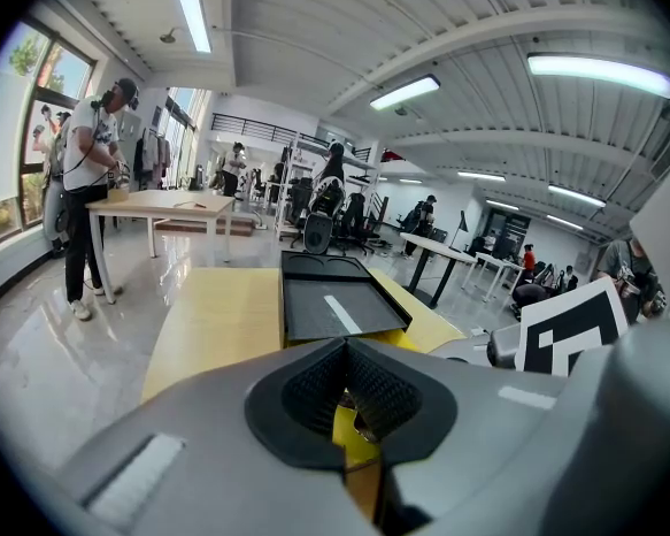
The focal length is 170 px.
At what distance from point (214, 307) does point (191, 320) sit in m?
0.15

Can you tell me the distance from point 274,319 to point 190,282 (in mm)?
680

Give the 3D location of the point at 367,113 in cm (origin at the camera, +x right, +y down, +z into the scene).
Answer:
(178.7, -917.7, 799.3)

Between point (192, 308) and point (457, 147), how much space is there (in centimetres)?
1411.8

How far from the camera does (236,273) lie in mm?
1269

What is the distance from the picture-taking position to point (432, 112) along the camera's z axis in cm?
602.8

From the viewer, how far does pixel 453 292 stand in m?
8.04

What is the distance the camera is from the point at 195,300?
2.940 feet

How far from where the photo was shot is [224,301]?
38.23 inches

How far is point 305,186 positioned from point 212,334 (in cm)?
748.7

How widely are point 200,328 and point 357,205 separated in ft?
30.15

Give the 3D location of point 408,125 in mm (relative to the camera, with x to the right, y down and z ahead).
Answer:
(4444, -8773, 8215)

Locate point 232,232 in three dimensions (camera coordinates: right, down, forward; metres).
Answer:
(-5.287, -1.754, 8.193)

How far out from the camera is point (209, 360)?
623 millimetres

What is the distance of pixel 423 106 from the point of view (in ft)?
19.18

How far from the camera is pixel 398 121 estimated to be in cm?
803.6

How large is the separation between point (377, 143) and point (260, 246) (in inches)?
431.27

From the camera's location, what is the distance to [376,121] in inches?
343.77
